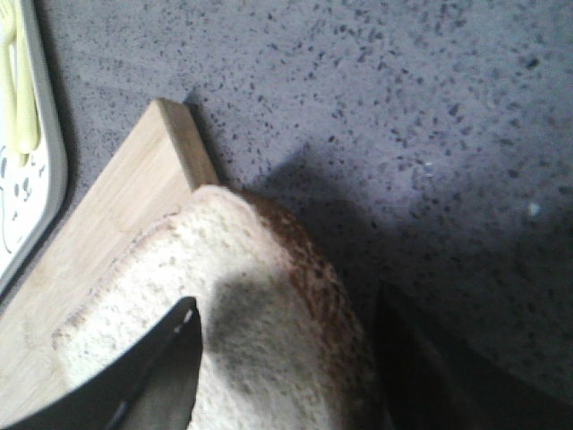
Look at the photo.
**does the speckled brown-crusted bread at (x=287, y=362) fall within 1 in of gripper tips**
Yes.

